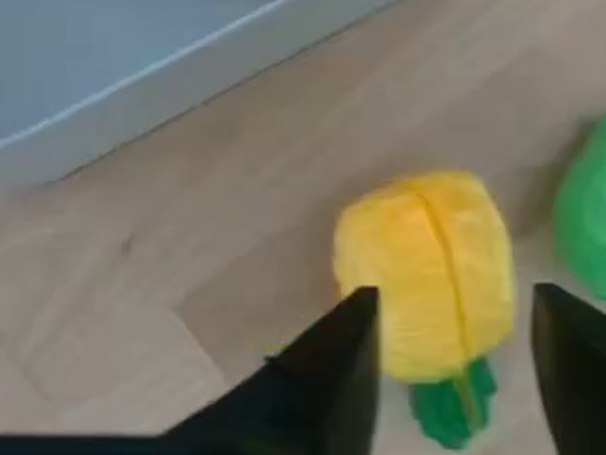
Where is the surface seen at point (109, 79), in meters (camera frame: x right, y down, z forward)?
(-0.062, -0.048, 0.205)

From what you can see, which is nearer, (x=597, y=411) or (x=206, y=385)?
(x=597, y=411)

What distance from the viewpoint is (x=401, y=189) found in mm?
168

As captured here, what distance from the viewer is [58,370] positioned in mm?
210

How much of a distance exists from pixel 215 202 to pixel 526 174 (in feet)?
0.345

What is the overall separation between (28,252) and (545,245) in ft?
0.558

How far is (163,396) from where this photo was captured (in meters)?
0.208

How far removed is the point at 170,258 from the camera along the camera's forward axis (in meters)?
0.207

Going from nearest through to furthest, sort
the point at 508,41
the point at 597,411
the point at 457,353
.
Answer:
the point at 597,411
the point at 457,353
the point at 508,41

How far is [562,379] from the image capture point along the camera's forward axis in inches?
3.33

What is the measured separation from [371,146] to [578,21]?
0.085 meters

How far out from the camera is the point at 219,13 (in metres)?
0.202

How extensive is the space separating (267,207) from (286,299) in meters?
0.031

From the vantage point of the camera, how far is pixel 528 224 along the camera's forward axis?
0.653 feet

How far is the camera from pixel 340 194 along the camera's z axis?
203 millimetres

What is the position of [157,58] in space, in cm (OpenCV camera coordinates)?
(-4.6, -5.5, 20.4)

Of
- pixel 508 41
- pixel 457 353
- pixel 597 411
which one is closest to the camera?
pixel 597 411

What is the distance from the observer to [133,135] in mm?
197

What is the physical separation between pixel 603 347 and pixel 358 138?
138 millimetres

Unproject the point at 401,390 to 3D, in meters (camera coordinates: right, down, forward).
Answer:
(0.034, 0.055, 0.203)

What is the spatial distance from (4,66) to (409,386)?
6.60 inches

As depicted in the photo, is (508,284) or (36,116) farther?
(36,116)

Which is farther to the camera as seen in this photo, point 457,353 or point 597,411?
point 457,353
